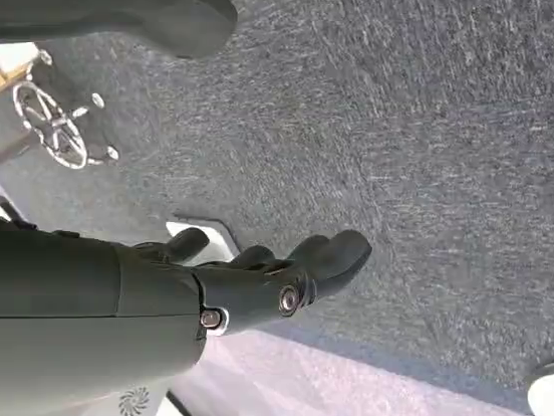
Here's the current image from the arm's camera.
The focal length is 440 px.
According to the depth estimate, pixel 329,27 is 657mm from the camera.
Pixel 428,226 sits 820mm from the camera.
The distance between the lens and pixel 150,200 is 1300mm.
